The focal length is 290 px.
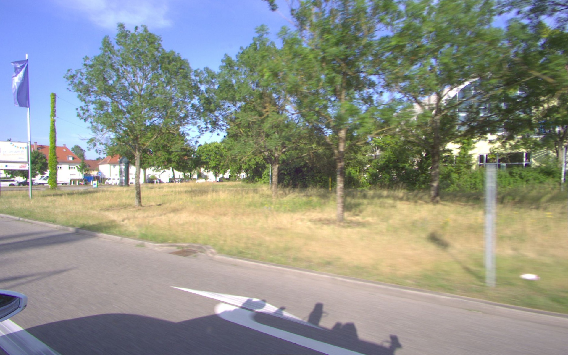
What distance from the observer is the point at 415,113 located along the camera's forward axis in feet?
28.2

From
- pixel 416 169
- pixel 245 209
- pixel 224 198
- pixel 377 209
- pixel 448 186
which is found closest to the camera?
pixel 377 209

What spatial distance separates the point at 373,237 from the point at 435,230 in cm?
234

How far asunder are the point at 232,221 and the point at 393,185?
856 inches

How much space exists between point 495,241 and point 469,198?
1414 cm

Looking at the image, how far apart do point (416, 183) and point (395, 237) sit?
21.0 m

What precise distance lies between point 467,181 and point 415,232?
785 inches

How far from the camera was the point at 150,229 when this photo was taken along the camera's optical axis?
8.59 m

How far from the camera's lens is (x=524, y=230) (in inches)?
305

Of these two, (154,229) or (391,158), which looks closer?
(154,229)

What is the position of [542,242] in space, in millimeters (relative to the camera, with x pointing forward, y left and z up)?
(6988, -6212, -1367)

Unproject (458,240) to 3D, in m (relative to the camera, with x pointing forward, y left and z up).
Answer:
(7.42, -4.45, -1.41)

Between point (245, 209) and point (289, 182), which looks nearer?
point (245, 209)

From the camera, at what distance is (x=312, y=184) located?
32.8 m

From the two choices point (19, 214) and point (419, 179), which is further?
point (419, 179)

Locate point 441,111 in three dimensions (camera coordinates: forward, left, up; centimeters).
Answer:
(1306, -707, 306)

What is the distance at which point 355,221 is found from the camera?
11133 millimetres

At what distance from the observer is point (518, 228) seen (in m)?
7.99

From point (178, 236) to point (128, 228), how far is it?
7.67ft

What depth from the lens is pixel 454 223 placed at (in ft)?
28.5

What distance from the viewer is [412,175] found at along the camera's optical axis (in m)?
26.8

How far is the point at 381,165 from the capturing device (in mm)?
28269

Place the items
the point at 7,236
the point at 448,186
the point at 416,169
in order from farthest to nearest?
the point at 416,169 > the point at 448,186 > the point at 7,236
